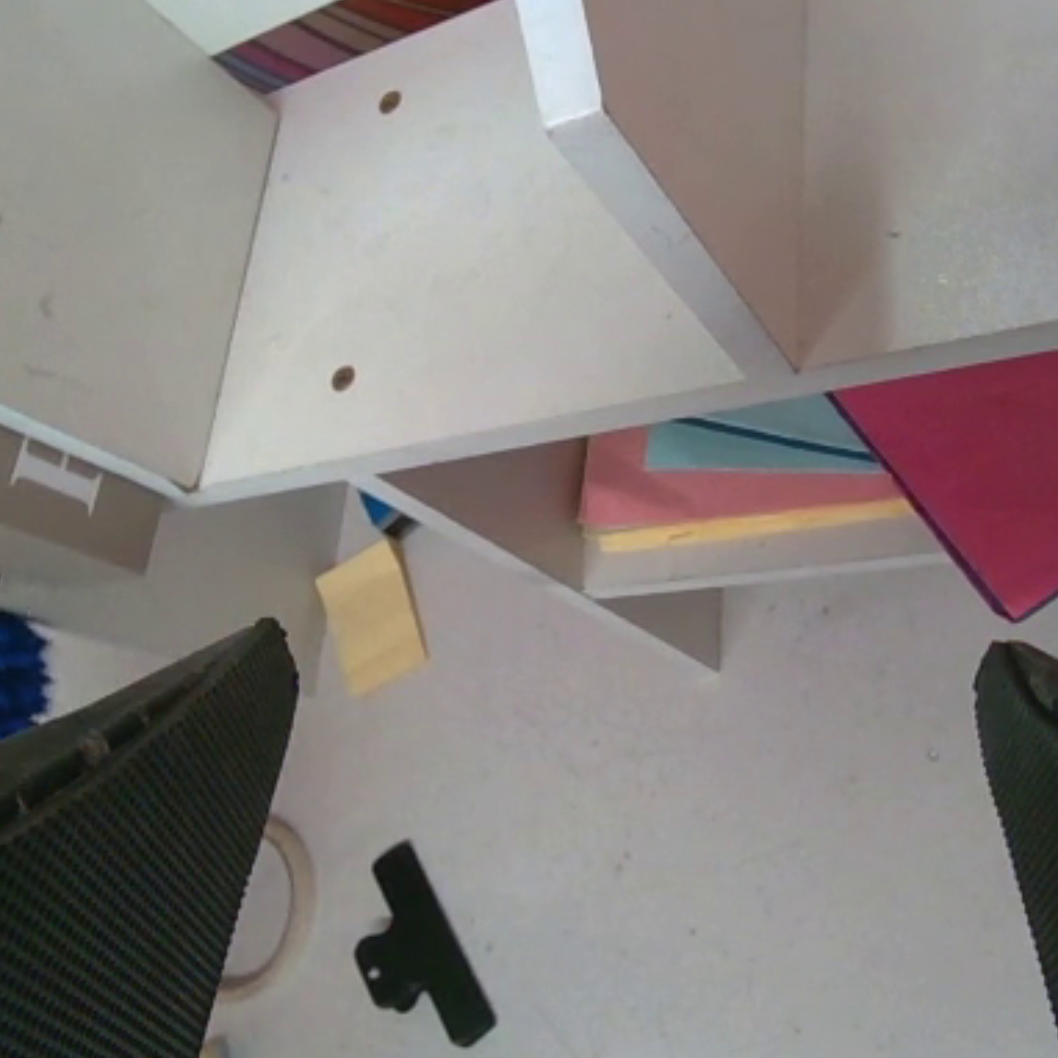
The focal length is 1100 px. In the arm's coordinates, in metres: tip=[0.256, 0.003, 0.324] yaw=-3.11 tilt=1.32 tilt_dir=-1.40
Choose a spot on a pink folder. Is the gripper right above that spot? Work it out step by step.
Pink folder: pixel (1039, 463)
Spot straight below the gripper: (1035, 887)
Error right in the image ~ 0.036 m
Error up in the image ~ 0.105 m
Image right, in the arm's axes = (cos(yaw), sin(yaw)) = (cos(-3.11), sin(-3.11)) = (-1.000, -0.032)
Image up, in the arm's axes = (-sin(yaw), cos(yaw)) = (0.032, -1.000)
Move = error right * image right + error up * image up = 0.036 * (-1.000, -0.032) + 0.105 * (0.032, -1.000) = (-0.033, -0.106) m
Target = tip + move = (0.256, 0.003) + (-0.033, -0.106) = (0.223, -0.103) m
Distance to move = sqrt((-0.033)**2 + (-0.106)**2) = 0.111 m
Lined up (within 0.02 m)? 0.111 >= 0.02, so no
